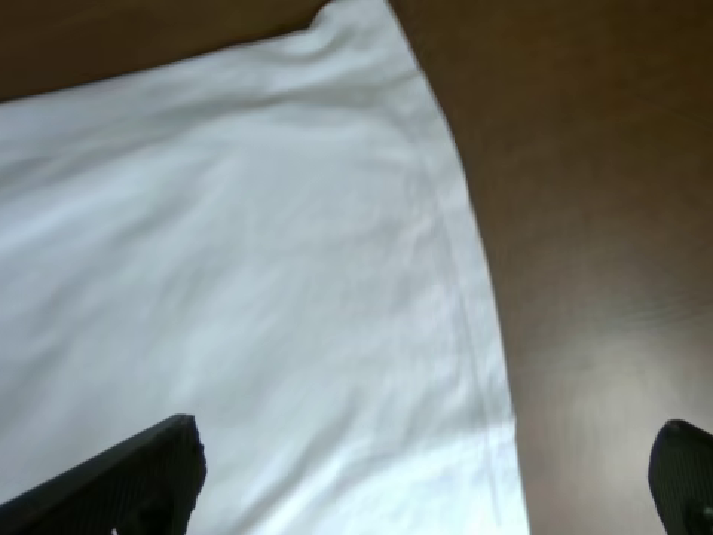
### How far in the gripper's pointing direction does the cloth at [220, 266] lie beyond the fingertips, in inches? Number only.
6.7

### how far left or right do the fingers have to go to be in line with the cloth
Measure in inches. Number only. Use signs: + is right.
-4.5

